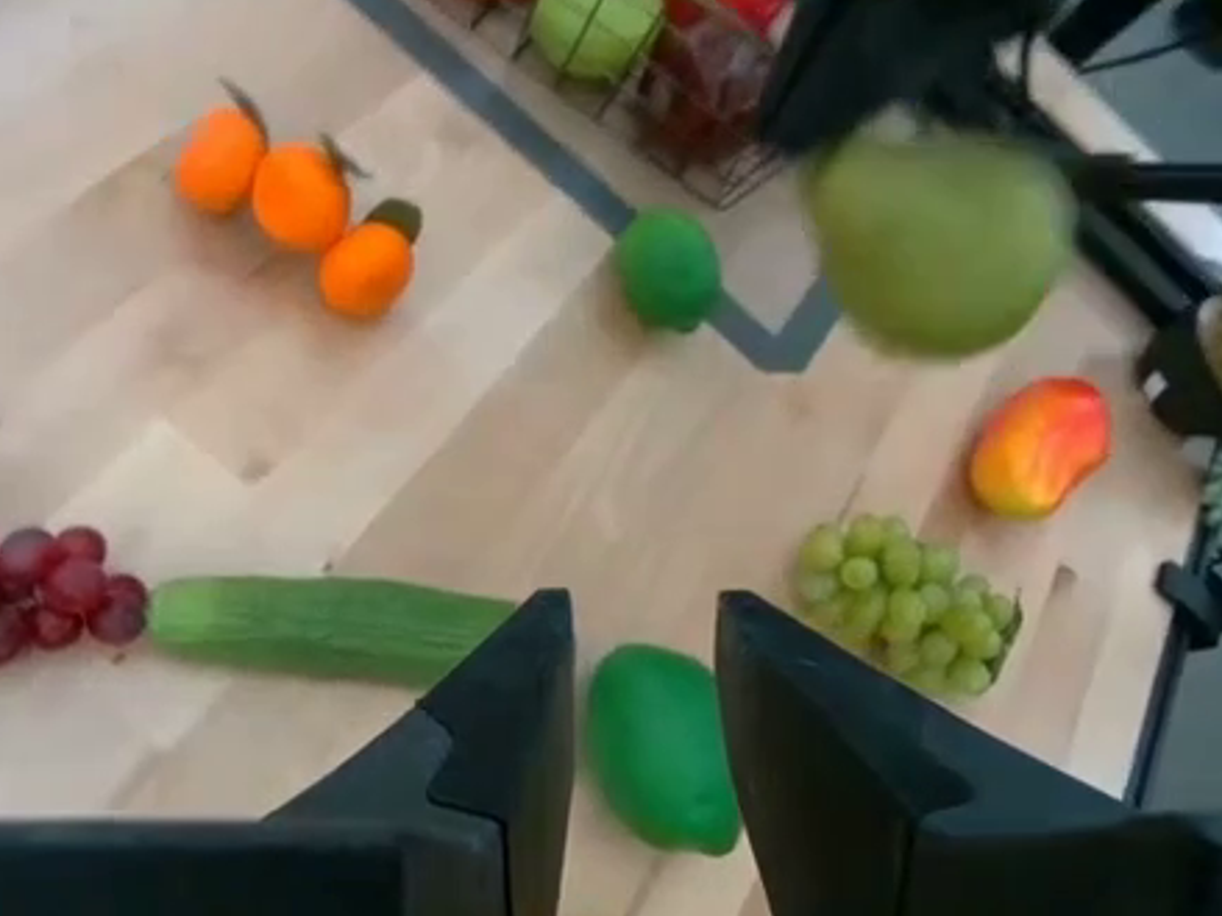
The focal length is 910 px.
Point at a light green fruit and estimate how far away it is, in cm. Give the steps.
Position in the image: (599, 6)
Edges: (533, 22), (658, 22)
Span in pixels = 658 − 533 = 125 px
Real span ≈ 6.6 cm
Distance from the camera = focal length × real span / span in pixels = 910 × 6.6 / 125 = 48.0 cm
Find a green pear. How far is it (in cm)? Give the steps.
Position in the image: (939, 212)
Edges: (822, 247), (1073, 247)
Span in pixels = 1073 − 822 = 251 px
Real span ≈ 6.5 cm
Distance from the camera = focal length × real span / span in pixels = 910 × 6.5 / 251 = 23.6 cm
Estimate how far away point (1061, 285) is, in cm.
64.4
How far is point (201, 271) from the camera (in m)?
0.40
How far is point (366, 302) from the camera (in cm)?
39.8
